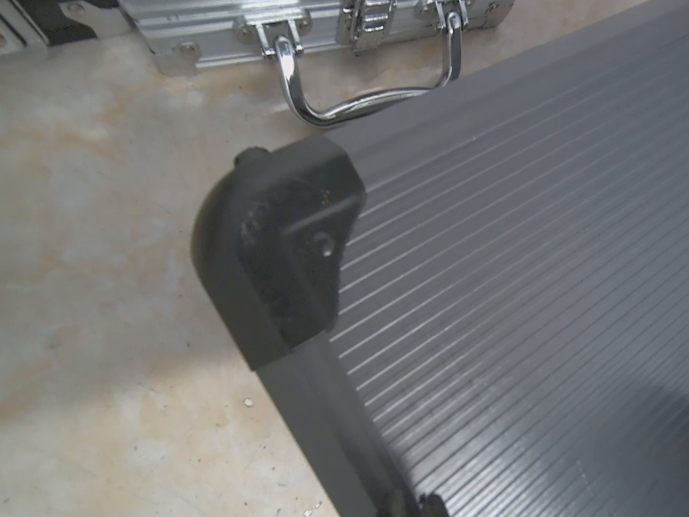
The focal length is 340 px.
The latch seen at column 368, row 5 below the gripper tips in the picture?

No.

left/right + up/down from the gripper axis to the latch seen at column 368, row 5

It's 1.3 centimeters to the left and 13.0 centimeters up.

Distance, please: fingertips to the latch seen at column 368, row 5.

I estimate 18.9 centimeters.

